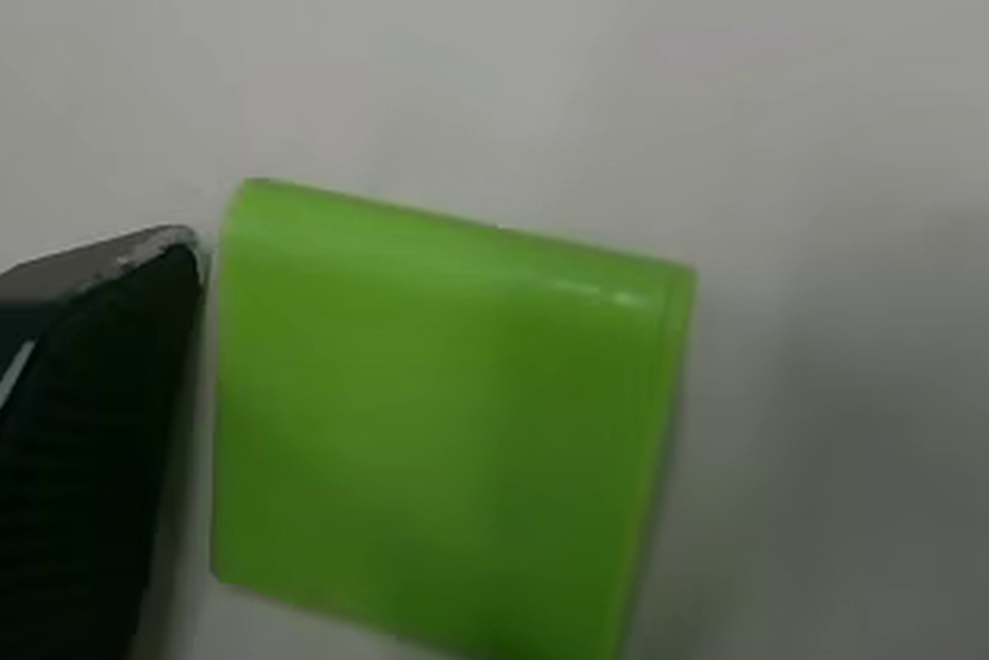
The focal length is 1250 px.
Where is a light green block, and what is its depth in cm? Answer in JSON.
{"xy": [445, 423], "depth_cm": 7.9}
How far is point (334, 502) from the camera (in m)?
0.080
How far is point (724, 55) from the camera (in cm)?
11.5
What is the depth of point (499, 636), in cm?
8.4
